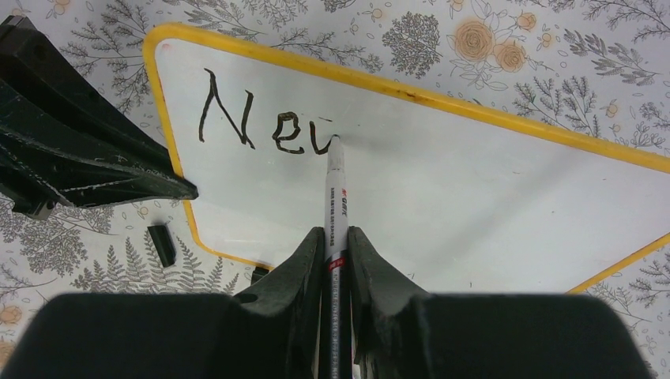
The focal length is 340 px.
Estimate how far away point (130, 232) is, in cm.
32.5
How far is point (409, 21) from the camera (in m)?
0.329
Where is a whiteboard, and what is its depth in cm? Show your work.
Position in the image: (494, 209)
Endpoints: (165, 130), (633, 252)
Size in pixels = √((633 - 165)² + (252 - 130)²) = 484 px
Actual size ≈ 28.1 cm
Distance = focal length × actual size / size in pixels = 340 × 28.1 / 484 = 19.7 cm
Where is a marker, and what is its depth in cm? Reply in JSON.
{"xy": [336, 311], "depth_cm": 10.7}
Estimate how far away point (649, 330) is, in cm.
36.2
